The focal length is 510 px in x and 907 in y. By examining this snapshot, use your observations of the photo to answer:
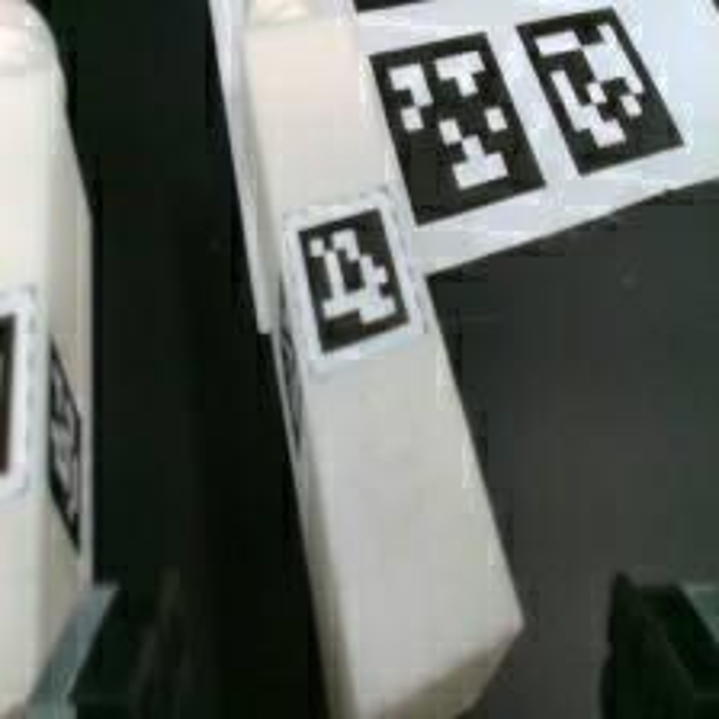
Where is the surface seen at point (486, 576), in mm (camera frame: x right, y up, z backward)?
(21, -22, -89)

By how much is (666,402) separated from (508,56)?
0.09 meters

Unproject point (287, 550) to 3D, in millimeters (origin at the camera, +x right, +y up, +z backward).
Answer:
(-18, -26, -120)

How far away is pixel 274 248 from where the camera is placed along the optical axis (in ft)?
0.38

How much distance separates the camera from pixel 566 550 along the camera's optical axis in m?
0.13

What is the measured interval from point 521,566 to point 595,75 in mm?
125

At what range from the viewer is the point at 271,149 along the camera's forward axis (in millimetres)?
122

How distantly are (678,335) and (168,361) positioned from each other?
0.493 ft

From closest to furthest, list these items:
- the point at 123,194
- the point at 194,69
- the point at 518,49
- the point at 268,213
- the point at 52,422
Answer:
the point at 52,422
the point at 268,213
the point at 123,194
the point at 194,69
the point at 518,49

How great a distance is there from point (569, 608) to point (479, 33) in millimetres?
128

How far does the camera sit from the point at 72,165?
129 millimetres

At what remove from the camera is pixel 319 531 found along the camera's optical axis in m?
0.10

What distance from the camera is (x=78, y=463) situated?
0.368 feet

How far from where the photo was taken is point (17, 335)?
3.77 inches

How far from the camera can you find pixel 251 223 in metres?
0.15

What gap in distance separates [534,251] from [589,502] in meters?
0.05

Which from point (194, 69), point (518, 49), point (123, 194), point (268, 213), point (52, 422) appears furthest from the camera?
point (518, 49)

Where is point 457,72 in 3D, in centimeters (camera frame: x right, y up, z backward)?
(3.4, 5.9, -18.8)

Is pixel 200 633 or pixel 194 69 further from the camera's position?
pixel 194 69

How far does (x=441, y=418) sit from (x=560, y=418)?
58mm

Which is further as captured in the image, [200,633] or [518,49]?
[518,49]

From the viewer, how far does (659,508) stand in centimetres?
13.6

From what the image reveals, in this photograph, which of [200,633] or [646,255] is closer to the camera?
[200,633]
